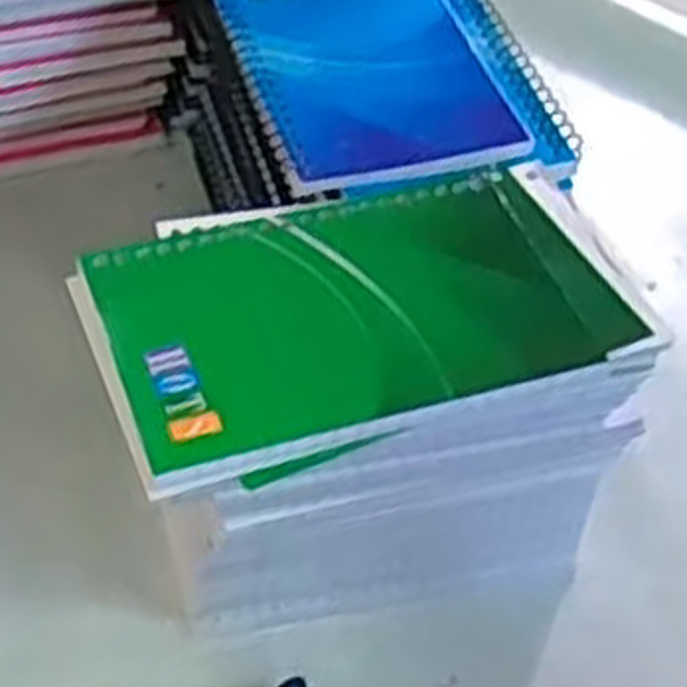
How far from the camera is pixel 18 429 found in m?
0.49

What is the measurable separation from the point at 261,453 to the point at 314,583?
0.382 ft

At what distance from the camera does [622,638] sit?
0.46 meters

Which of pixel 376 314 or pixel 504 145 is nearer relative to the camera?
pixel 376 314

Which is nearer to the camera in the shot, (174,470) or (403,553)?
(174,470)

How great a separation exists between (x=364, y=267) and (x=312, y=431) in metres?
0.06

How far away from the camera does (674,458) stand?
50.0 centimetres

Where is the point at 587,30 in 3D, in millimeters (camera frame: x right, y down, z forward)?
(124, -160, 693)

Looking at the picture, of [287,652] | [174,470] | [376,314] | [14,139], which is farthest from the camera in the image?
[14,139]

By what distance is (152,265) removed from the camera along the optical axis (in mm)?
382

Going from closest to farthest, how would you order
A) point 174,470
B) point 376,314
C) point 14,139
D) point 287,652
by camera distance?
point 174,470
point 376,314
point 287,652
point 14,139

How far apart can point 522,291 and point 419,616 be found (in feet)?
0.41

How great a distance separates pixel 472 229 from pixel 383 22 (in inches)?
4.42

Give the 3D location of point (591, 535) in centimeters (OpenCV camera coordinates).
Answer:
(8.5, 6.6, 48.1)

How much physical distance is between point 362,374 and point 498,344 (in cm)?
4.1

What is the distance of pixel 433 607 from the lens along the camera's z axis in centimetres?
45.5

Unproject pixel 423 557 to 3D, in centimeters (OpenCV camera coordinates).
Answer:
(2.6, 7.2, 46.4)

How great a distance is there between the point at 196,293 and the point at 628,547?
192mm

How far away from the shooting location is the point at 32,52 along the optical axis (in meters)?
0.52

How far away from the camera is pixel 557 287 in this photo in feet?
1.29

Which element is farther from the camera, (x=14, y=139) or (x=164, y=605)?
(x=14, y=139)

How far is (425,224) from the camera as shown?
1.324ft

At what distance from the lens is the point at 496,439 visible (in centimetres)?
39.3
